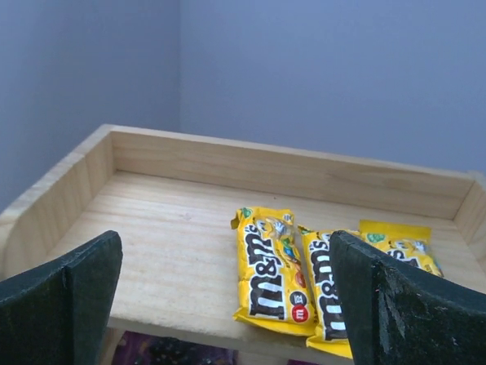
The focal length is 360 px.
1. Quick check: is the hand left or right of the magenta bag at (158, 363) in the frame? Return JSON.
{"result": "right"}
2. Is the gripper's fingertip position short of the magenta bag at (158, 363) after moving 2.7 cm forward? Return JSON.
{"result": false}
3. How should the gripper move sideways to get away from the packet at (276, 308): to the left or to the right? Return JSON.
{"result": "left"}
